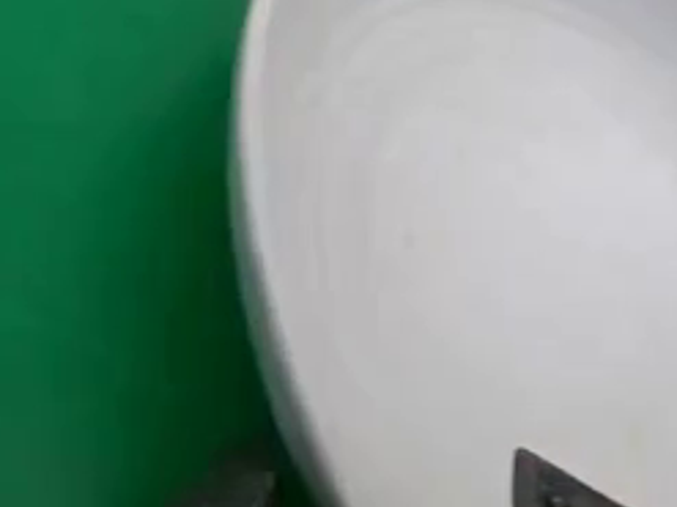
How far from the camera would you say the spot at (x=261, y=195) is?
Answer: 111 mm
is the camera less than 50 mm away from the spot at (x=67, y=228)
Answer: no
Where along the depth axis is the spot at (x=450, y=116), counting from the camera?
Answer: 169 mm
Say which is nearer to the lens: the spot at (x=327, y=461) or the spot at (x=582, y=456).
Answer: the spot at (x=327, y=461)
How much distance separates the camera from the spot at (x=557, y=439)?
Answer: 148 mm
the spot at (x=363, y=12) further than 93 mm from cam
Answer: yes
